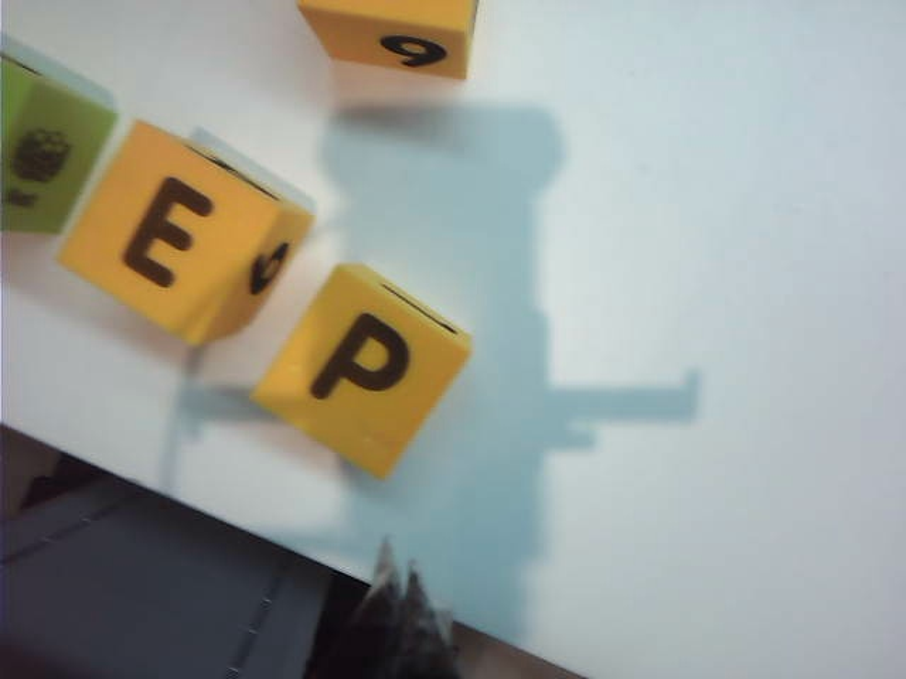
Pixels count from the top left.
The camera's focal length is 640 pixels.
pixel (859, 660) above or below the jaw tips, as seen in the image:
Below
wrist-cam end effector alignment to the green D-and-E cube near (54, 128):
Left: 12.6 cm, up: 3.0 cm
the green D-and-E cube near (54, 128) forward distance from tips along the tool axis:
15.0 cm
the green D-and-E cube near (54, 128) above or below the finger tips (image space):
Above
